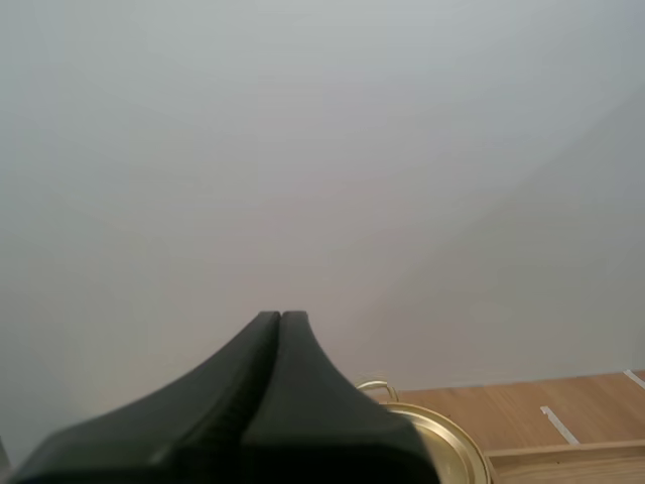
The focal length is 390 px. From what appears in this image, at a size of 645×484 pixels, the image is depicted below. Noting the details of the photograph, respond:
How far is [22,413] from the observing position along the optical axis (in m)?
0.566

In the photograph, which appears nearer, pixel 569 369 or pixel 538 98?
pixel 538 98

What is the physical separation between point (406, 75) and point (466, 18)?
3.61 inches

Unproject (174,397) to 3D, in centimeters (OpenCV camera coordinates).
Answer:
(-2.7, 2.7, 6.7)

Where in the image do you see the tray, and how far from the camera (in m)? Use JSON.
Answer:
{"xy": [575, 458], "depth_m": 0.434}

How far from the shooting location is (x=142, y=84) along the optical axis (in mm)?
446

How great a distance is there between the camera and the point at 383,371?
22.69 inches

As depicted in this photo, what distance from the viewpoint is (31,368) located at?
0.548 metres

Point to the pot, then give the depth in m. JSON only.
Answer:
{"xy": [454, 456], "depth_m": 0.385}

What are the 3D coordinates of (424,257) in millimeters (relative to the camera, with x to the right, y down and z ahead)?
(130, 23, 535)

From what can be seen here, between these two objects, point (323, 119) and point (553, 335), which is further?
point (553, 335)

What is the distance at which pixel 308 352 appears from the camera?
9.7cm

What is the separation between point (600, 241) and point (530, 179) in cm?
14.1

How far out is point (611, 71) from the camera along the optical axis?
18.90 inches

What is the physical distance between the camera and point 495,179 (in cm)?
51.0

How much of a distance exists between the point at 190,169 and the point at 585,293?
22.40 inches

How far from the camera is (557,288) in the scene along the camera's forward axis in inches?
21.89

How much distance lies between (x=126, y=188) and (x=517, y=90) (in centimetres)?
49.8
